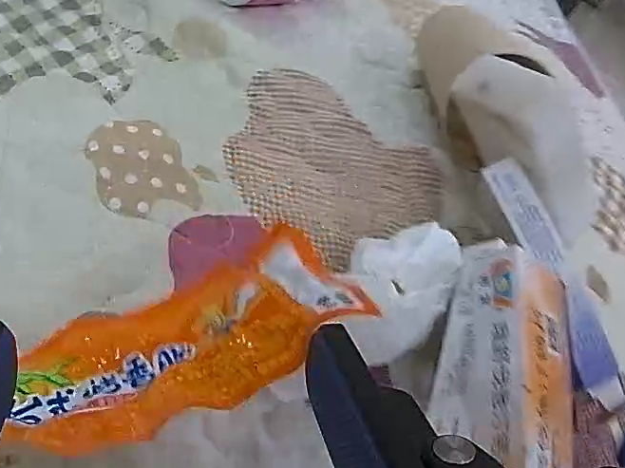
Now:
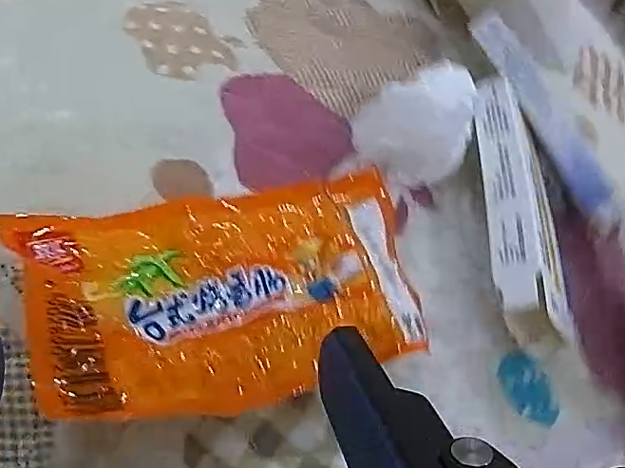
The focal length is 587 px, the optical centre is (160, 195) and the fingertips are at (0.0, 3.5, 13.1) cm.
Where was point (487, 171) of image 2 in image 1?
[447, 354]
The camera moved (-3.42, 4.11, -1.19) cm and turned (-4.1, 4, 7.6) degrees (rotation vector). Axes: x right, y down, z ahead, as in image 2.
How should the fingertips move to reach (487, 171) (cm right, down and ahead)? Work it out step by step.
In image 1: (447, 354)
Lens distortion: too large to triangulate
Estimated depth ≈ 21.2 cm
Right of the camera ≈ 13.3 cm
Down from the camera ≈ -1.0 cm
From the fingertips = (right, down, depth) - fingertips = (13.3, -1.0, 21.2) - (0.0, 3.5, 13.1) = (13.3, -4.5, 8.1) cm
Between the fingers? no
